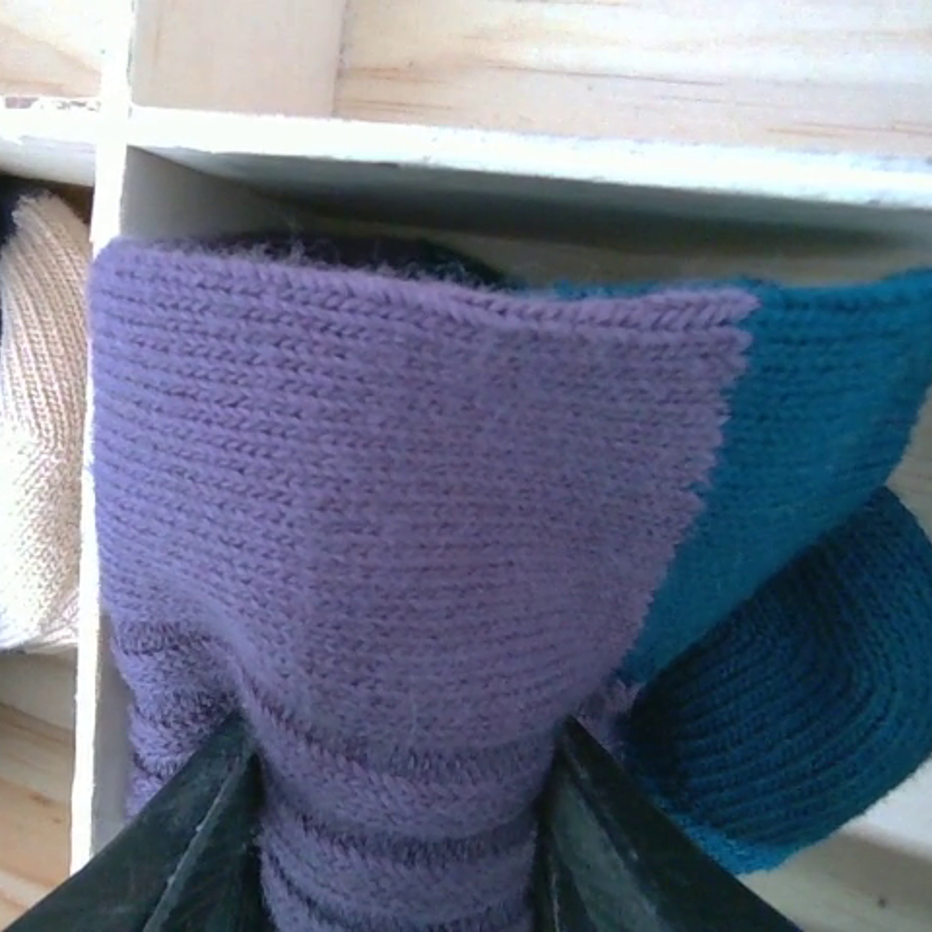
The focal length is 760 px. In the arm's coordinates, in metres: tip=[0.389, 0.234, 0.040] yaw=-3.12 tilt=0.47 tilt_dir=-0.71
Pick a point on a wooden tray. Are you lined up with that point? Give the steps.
Wooden tray: pixel (531, 80)
Where the gripper would land: (398, 744)
Offset right in the picture ≈ 0.010 m
Offset up in the picture ≈ 0.086 m
Picture right, in the arm's axes = (cos(yaw), sin(yaw)) = (cos(-3.12), sin(-3.12)) = (-1.000, -0.022)
Picture up, in the arm's axes = (-sin(yaw), cos(yaw)) = (0.022, -1.000)
Move = offset right × picture right + offset up × picture up = 0.010 × (-1.000, -0.022) + 0.086 × (0.022, -1.000) = (-0.008, -0.086) m
New position = tip + move = (0.389, 0.234) + (-0.008, -0.086) = (0.381, 0.148) m
Length of the move = √((-0.008)² + (-0.086)²) = 0.086 m
Lined up (within 0.02 m)? 0.086 ≥ 0.02, so no
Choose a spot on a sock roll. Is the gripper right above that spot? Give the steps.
Sock roll: pixel (395, 525)
Where the gripper would land: (398, 744)
Offset right in the picture ≈ 0.011 m
Offset up in the picture ≈ 0.035 m
Picture right, in the arm's axes = (cos(yaw), sin(yaw)) = (cos(-3.12), sin(-3.12)) = (-1.000, -0.022)
Picture up, in the arm's axes = (-sin(yaw), cos(yaw)) = (0.022, -1.000)
Move = offset right × picture right + offset up × picture up = 0.011 × (-1.000, -0.022) + 0.035 × (0.022, -1.000) = (-0.010, -0.035) m
New position = tip + move = (0.389, 0.234) + (-0.010, -0.035) = (0.379, 0.199) m
Length of the move = √((-0.010)² + (-0.035)²) = 0.036 m
Lined up (within 0.02 m)? 0.036 ≥ 0.02, so no
